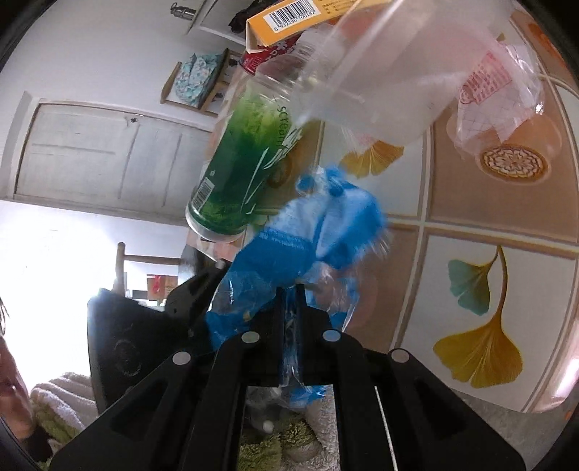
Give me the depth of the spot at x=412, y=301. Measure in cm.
Approximately 9.8 centimetres.

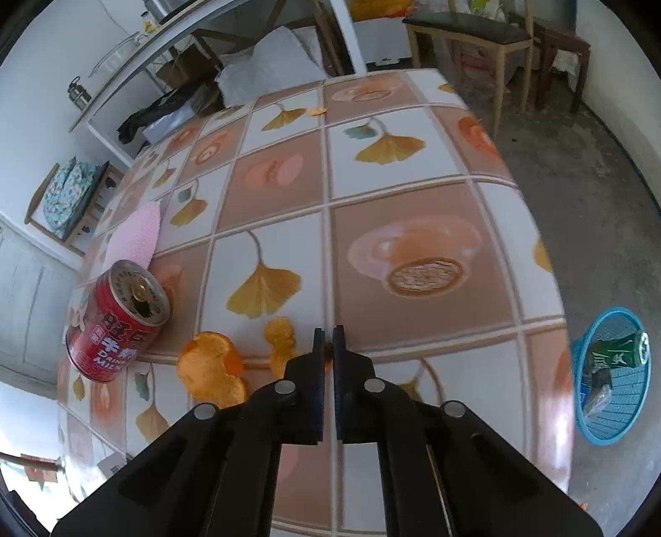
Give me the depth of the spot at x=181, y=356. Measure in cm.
Approximately 12.4 centimetres.

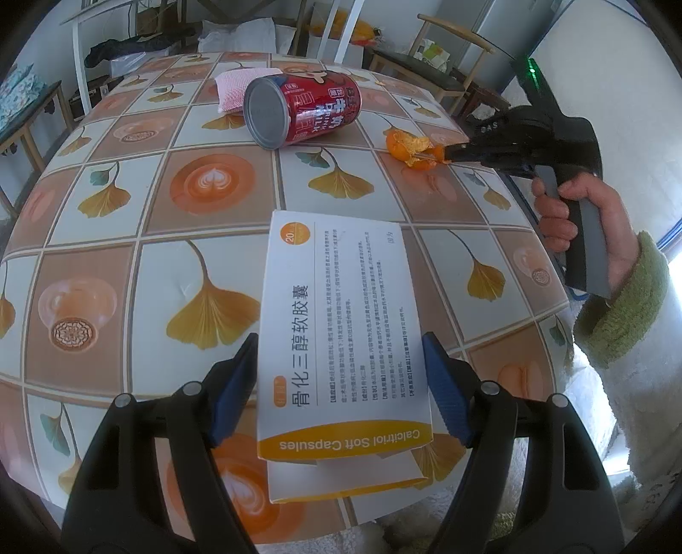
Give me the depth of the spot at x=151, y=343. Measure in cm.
Approximately 10.5 centimetres.

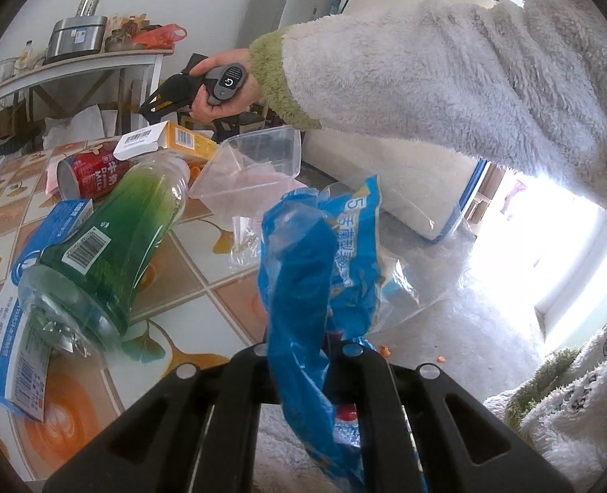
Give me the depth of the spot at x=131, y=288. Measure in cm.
Approximately 11.2 centimetres.

